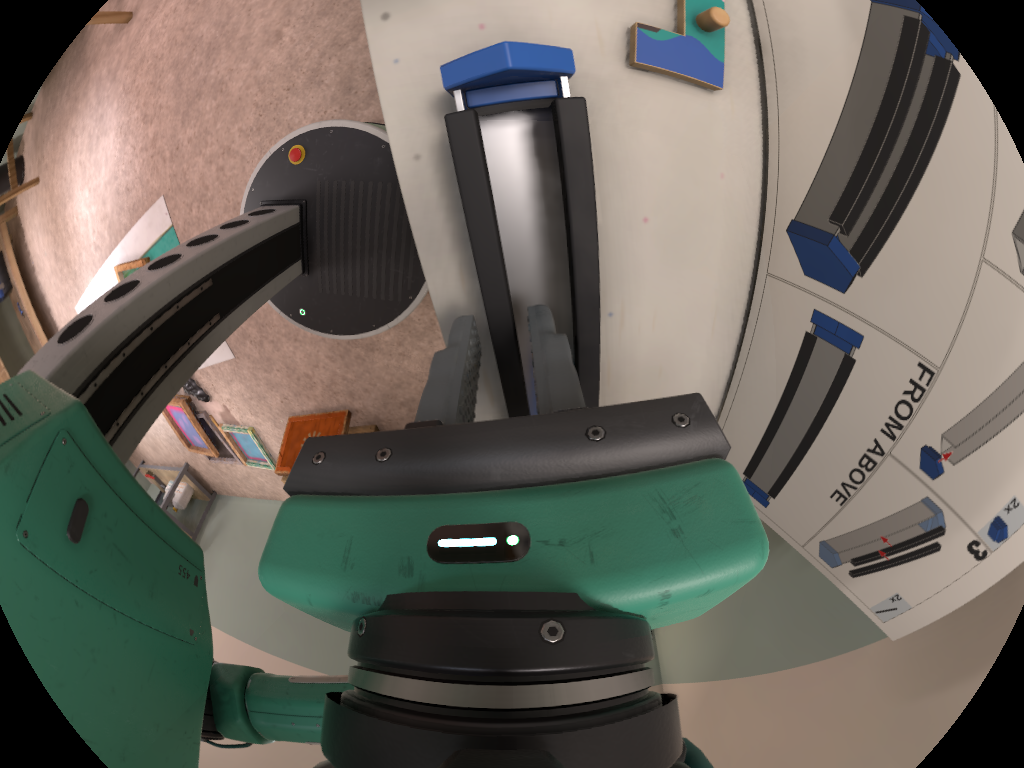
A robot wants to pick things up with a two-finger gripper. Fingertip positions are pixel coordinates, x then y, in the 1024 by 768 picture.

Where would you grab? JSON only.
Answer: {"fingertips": [[458, 249], [527, 242]]}

